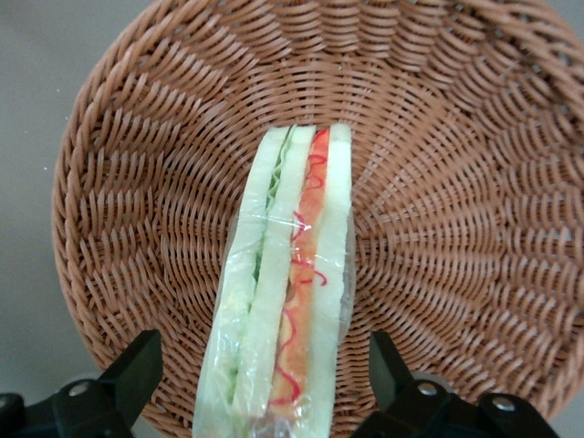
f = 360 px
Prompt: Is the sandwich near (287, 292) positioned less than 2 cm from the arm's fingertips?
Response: nope

